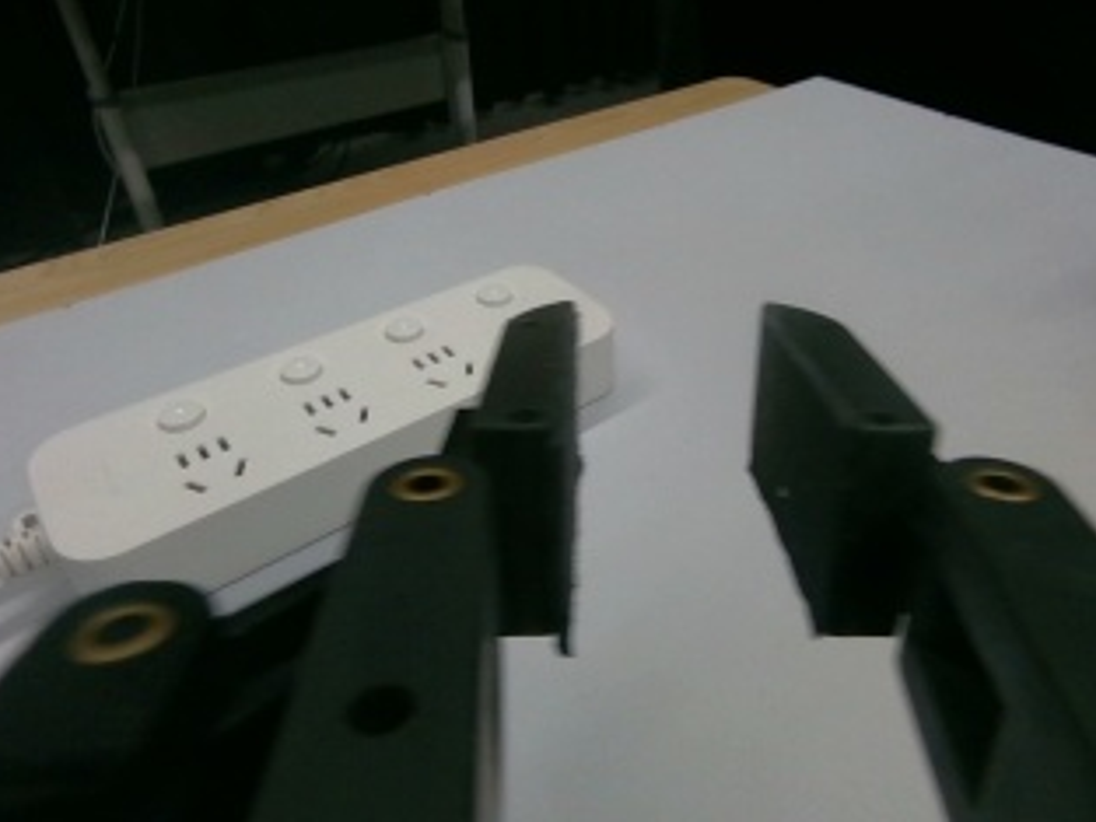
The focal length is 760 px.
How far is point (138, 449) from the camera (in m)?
0.24
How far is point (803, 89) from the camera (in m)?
0.66
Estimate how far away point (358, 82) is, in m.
1.69
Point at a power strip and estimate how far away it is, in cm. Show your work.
Location: (211, 477)
Edges: (49, 542), (610, 336)
Span in the image = √((610 − 49)² + (542 − 336)²) = 598 px
Real span ≈ 19.4 cm
Depth = focal length × real span / span in the image = 760 × 19.4 / 598 = 24.7 cm
